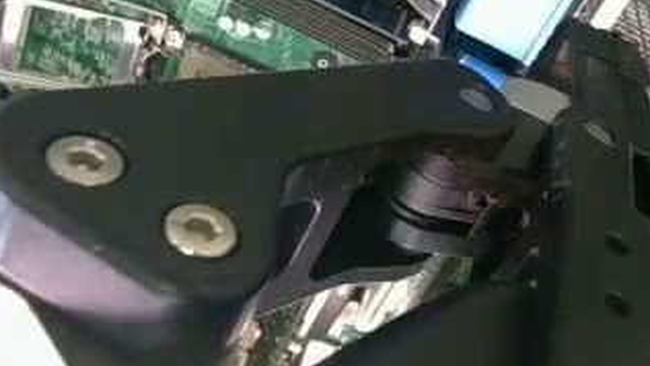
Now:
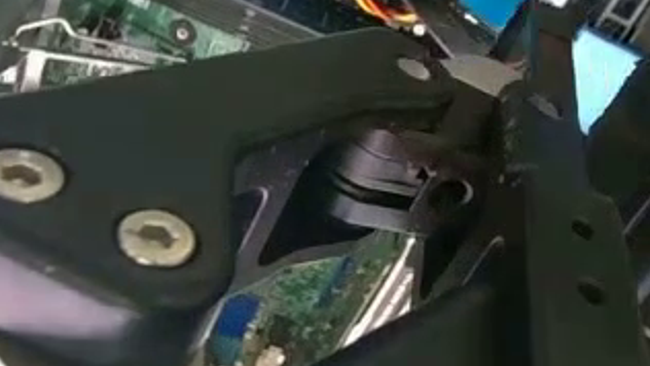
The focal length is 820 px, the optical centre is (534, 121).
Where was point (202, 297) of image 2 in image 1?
on the gripper
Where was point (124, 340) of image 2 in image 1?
on the gripper
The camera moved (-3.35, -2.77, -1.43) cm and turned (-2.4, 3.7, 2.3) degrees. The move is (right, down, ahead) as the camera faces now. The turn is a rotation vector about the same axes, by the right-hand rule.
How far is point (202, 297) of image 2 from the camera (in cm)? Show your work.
Same point in image 1: it moves with the camera, so can't triangulate
Depth by eye ≈ 6.5 cm
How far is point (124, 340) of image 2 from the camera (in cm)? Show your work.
Same point in image 1: it moves with the camera, so can't triangulate
Depth by eye ≈ 6.3 cm
